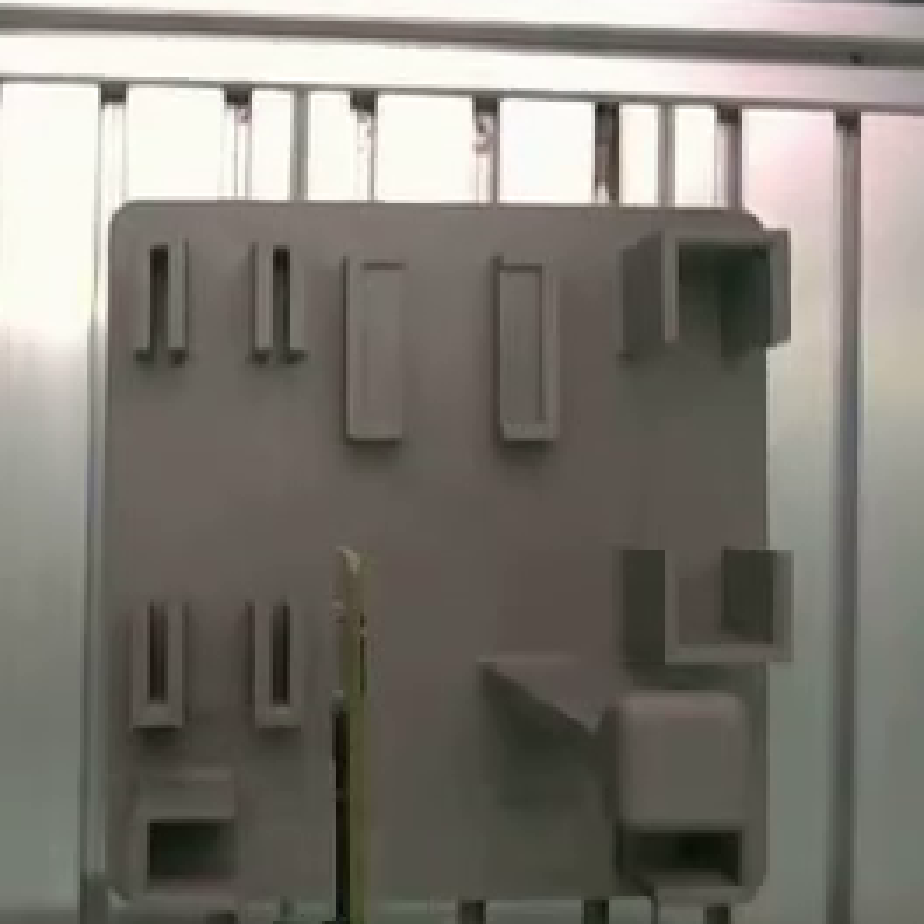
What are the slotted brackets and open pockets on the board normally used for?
They are normally used for holding parts or tools in place.

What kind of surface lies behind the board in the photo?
It is a shiny, silvery metal-looking surface with long parallel grooves.

Estimate the grey holder plate at (554, 505)'s real width, not how big it looks in the image. (Unit: inches)
8.2

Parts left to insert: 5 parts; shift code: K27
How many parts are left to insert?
There are 5 parts left to insert.

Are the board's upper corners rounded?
Yes, they are rounded.

